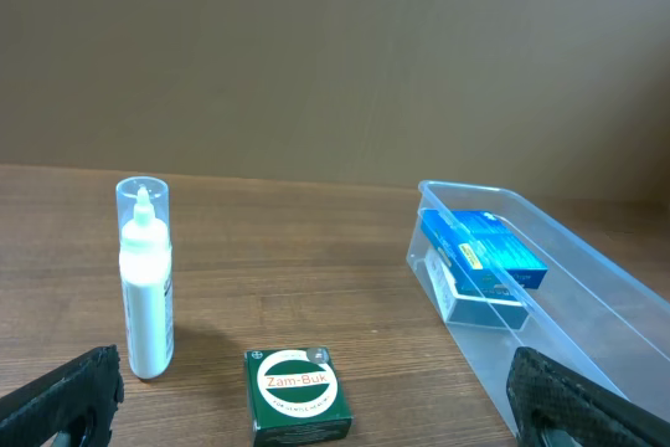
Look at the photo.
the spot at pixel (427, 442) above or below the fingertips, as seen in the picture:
below
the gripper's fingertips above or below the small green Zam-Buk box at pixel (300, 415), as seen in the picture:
above
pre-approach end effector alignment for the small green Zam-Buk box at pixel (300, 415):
left 10 mm; down 150 mm
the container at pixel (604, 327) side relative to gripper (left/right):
right
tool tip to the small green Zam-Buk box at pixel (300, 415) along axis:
106 mm
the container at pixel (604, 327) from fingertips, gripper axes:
right 257 mm; down 167 mm; forward 211 mm
